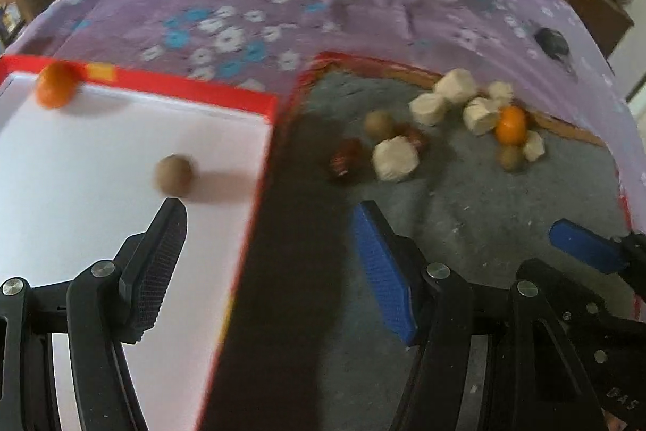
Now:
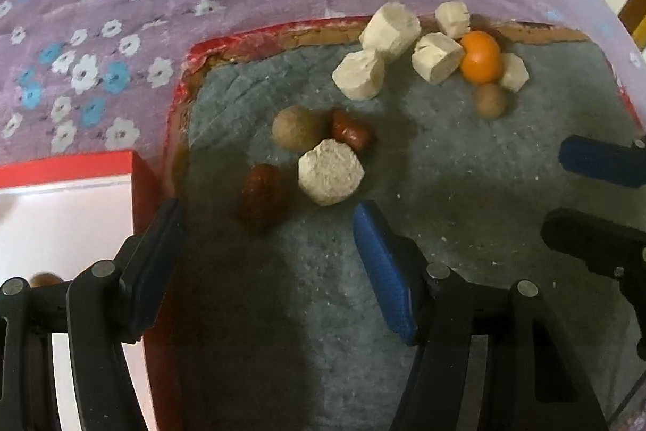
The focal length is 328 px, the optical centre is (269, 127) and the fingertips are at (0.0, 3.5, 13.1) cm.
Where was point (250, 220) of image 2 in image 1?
[333, 172]
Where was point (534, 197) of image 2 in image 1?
[523, 234]
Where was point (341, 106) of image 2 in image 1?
[411, 124]
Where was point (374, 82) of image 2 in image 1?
[436, 115]
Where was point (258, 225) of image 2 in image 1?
[337, 177]
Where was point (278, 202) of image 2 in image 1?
[355, 167]
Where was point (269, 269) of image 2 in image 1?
[336, 208]
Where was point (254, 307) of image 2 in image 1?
[319, 230]
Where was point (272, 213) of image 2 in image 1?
[349, 173]
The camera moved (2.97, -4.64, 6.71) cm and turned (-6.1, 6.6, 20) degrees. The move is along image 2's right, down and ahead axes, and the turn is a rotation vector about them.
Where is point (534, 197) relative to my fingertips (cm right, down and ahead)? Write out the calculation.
In image 1: (523, 234)
Lens distortion: too large to triangulate
Depth: about 14.1 cm
Right of the camera: about 15.4 cm
Down from the camera: about 4.0 cm
From the fingertips = (right, down, depth) - fingertips = (15.4, 4.0, 14.1) - (0.0, 3.5, 13.1) = (15.4, 0.5, 1.0) cm
If I closed now, would that point be between the fingertips? no
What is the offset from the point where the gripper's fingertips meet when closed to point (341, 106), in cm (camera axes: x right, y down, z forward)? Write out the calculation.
In image 1: (411, 124)
Lens distortion: too large to triangulate
Depth: about 17.0 cm
Right of the camera = (x - centre x) * depth / focal length = (341 - 269) * 17.0 / 328 = 3.7 cm
Down from the camera = (y - centre y) * depth / focal length = (106 - 127) * 17.0 / 328 = -1.1 cm
From the fingertips = (right, down, depth) - fingertips = (3.7, -1.1, 17.0) - (0.0, 3.5, 13.1) = (3.7, -4.6, 3.9) cm
If I closed now, would that point be between the fingertips? no
